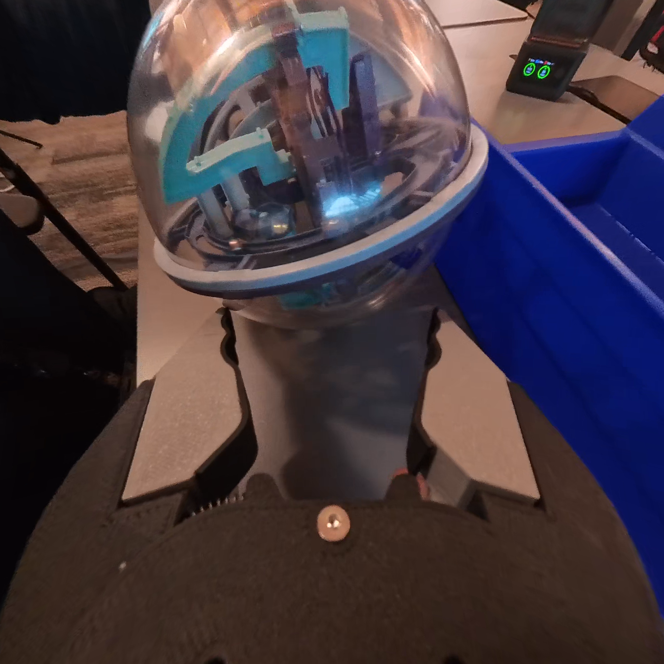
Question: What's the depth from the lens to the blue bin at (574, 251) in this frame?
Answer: 4in

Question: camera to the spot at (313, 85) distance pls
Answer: 3in

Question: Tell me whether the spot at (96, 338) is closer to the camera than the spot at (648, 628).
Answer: No

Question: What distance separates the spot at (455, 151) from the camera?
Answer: 4in

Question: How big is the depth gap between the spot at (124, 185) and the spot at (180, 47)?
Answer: 56in

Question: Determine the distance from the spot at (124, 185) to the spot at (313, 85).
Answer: 77in

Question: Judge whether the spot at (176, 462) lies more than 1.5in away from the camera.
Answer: Yes

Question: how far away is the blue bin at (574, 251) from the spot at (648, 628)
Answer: 4in

